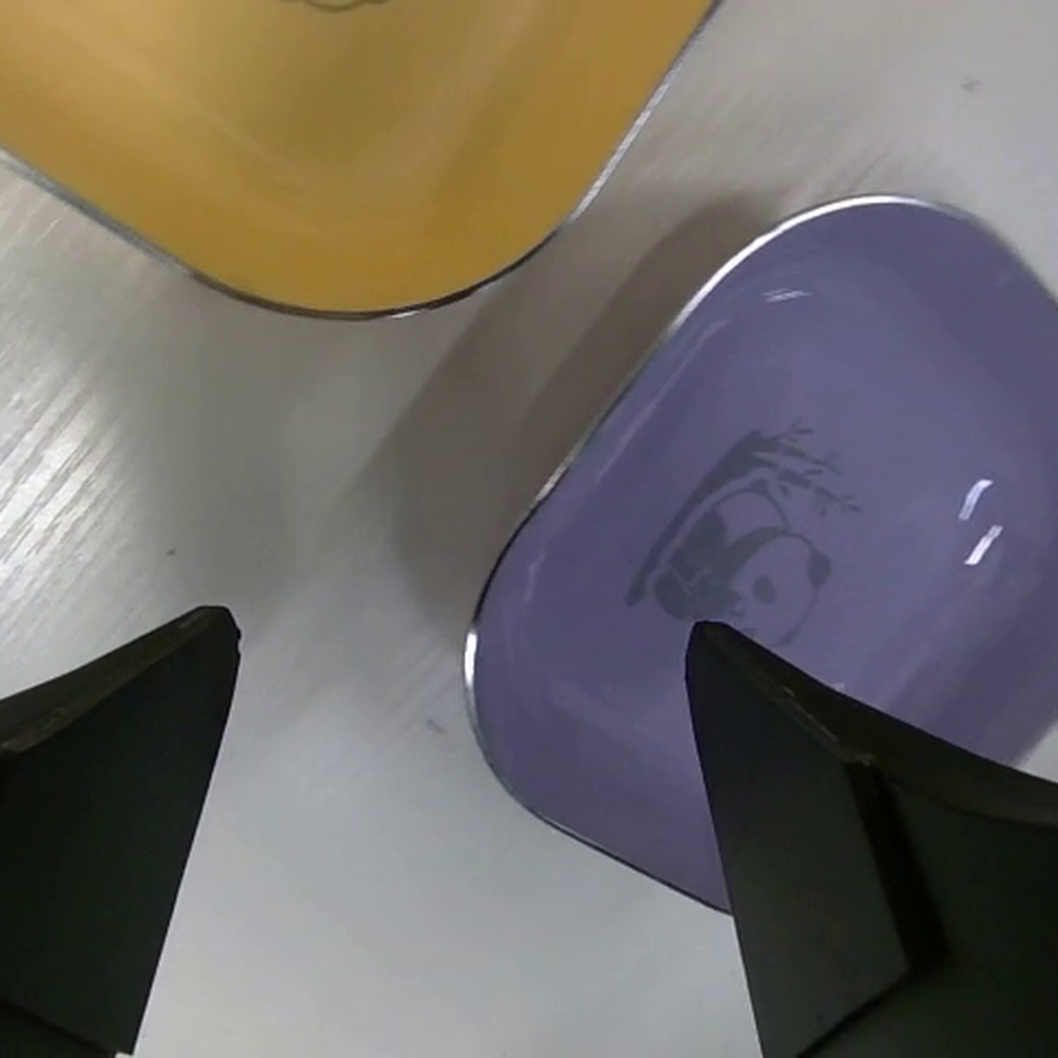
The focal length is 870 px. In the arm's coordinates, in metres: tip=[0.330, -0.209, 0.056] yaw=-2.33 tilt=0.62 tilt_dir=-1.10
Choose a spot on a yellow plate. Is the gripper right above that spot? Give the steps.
Yellow plate: pixel (338, 133)
Where the gripper would land: (419, 555)
Offset right in the image ≈ -0.014 m
Offset up in the image ≈ 0.083 m
Image right, in the arm's axes = (cos(yaw), sin(yaw)) = (cos(-2.33), sin(-2.33)) = (-0.688, -0.725)
Image up, in the arm's axes = (-sin(yaw), cos(yaw)) = (0.725, -0.688)
Move = offset right · image right + offset up · image up = -0.014 · (-0.688, -0.725) + 0.083 · (0.725, -0.688) = (0.070, -0.047) m
Target = tip + move = (0.330, -0.209) + (0.070, -0.047) = (0.400, -0.256) m
Distance to move = √(0.070² + (-0.047)²) = 0.084 m
Lined up (within 0.02 m)? 0.084 ≥ 0.02, so no
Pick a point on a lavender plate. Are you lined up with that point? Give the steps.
Lavender plate: pixel (845, 508)
Where the gripper would land: (419, 555)
Offset right in the image ≈ 0.106 m
Offset up in the image ≈ 0.005 m
Image right, in the arm's axes = (cos(yaw), sin(yaw)) = (cos(-2.33), sin(-2.33)) = (-0.688, -0.725)
Image up, in the arm's axes = (-sin(yaw), cos(yaw)) = (0.725, -0.688)
Move = offset right · image right + offset up · image up = 0.106 · (-0.688, -0.725) + 0.005 · (0.725, -0.688) = (-0.069, -0.080) m
Target = tip + move = (0.330, -0.209) + (-0.069, -0.080) = (0.261, -0.289) m
Distance to move = √((-0.069)² + (-0.080)²) = 0.106 m
Lined up (within 0.02 m)? 0.106 ≥ 0.02, so no
